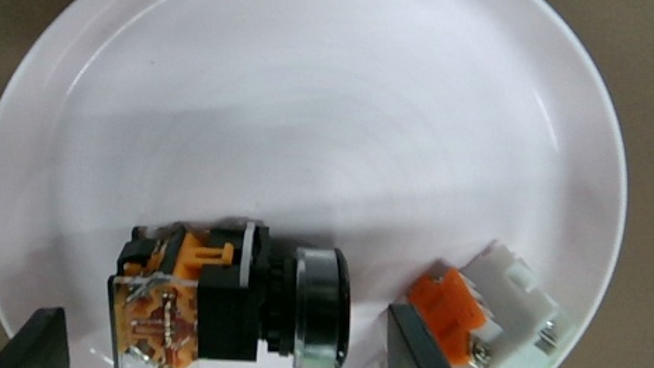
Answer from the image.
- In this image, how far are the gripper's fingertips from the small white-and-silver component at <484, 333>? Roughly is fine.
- From the end effector fingertips to the small white-and-silver component at <484, 333> it is 7 centimeters.
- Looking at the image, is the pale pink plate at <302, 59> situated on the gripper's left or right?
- Horizontally, the pale pink plate at <302, 59> is offset from the gripper to the right.
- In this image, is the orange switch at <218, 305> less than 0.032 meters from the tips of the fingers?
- Yes
